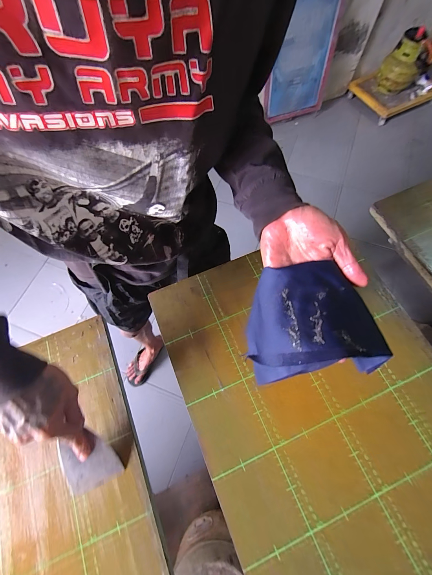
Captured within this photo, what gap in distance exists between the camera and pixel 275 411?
379 mm

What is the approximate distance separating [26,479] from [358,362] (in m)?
0.490

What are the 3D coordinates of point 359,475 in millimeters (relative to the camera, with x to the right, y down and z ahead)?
(197, 259, 340)

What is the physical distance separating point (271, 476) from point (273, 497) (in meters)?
0.024

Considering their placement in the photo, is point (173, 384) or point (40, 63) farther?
point (173, 384)

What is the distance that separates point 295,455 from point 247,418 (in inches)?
3.19

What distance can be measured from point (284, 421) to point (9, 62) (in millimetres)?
464

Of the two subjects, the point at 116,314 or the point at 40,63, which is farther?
the point at 116,314

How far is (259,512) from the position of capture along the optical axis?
331 millimetres

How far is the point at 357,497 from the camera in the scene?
331mm

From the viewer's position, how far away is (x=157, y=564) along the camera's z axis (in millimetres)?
316

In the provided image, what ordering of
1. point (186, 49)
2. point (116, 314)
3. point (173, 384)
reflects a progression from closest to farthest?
point (186, 49)
point (116, 314)
point (173, 384)

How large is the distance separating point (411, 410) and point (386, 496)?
0.122m

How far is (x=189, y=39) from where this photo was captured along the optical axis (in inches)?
7.06

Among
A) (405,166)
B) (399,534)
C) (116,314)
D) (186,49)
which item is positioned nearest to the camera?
(186,49)

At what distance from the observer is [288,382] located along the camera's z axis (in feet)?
1.295

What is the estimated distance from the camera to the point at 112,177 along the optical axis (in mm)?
253

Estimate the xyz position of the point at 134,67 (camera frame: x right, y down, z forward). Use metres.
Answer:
(-0.057, -0.156, 0.175)

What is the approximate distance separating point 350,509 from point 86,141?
0.521 m

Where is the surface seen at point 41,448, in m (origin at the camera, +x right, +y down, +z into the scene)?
(-0.258, 0.239, 0.366)

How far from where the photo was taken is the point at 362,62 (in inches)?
65.24

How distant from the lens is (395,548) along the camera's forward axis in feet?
1.022

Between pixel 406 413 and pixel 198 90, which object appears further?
pixel 406 413
